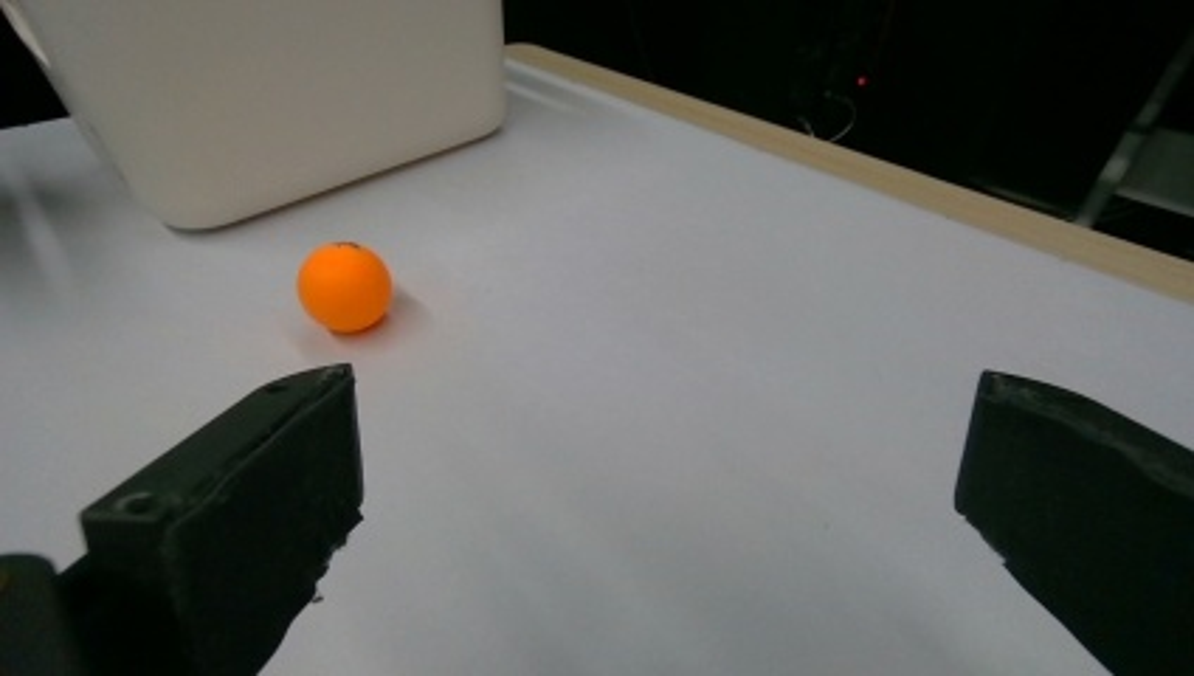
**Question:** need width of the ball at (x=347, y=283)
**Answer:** 3.9 cm

